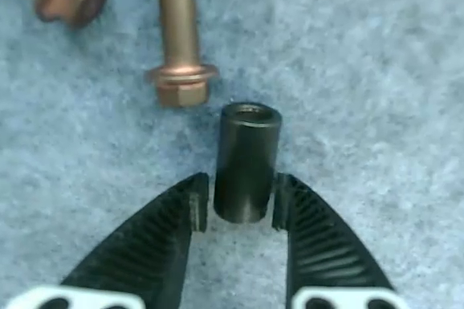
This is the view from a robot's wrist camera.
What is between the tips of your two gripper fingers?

A dark, hollow cylinder is between the fingertips.

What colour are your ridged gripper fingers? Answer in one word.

Black

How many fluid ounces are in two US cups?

16 fluid ounces

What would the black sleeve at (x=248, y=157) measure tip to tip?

37 mm

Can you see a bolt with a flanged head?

Yes, a bolt with a flanged head is in view.

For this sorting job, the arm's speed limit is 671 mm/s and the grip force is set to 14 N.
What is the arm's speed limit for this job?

The arm's speed limit is 671 mm/s.

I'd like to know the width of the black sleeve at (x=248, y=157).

17 mm

